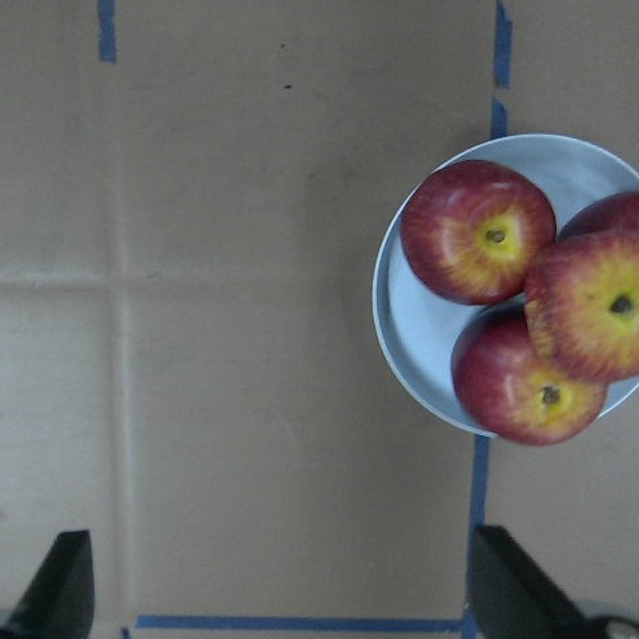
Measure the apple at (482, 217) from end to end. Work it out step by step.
Physical size ≈ 7.2 cm
Opposite edges: (433, 292), (513, 171)
Size in the image = √((513 − 433)² + (292 − 171)²) = 145 px
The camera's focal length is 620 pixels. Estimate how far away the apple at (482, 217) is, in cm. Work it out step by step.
Distance from the camera = focal length × physical size ÷ size in the image = 620 × 7.2 ÷ 145 = 30.8 cm
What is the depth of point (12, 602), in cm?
42.5
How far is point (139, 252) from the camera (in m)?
0.39
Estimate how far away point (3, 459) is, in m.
0.41
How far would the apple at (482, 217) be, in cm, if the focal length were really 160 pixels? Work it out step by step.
Distance from the camera = focal length × physical size ÷ size in the image = 160 × 7.2 ÷ 145 = 7.9 cm
